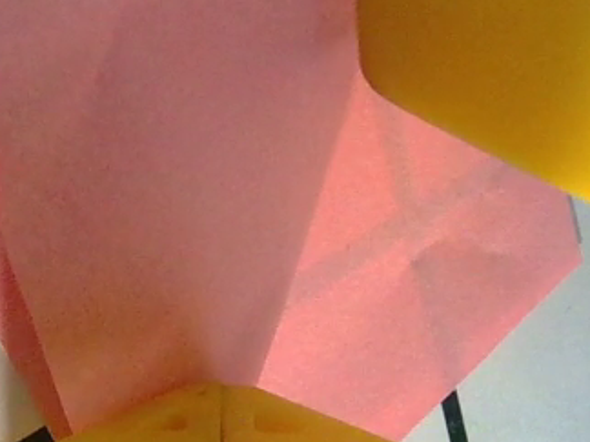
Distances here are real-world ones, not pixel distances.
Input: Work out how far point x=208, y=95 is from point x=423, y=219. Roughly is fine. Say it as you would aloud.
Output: Four centimetres.
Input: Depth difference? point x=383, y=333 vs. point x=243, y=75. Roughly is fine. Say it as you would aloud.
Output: Two centimetres.
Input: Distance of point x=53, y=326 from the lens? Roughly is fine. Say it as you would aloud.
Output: Eight centimetres.
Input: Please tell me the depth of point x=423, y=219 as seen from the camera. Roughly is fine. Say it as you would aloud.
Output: Twelve centimetres.
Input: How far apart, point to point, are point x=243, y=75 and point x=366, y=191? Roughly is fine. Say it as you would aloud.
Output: Three centimetres.
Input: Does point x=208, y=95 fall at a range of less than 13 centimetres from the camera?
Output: Yes.
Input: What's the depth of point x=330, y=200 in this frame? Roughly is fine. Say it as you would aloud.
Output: Ten centimetres.
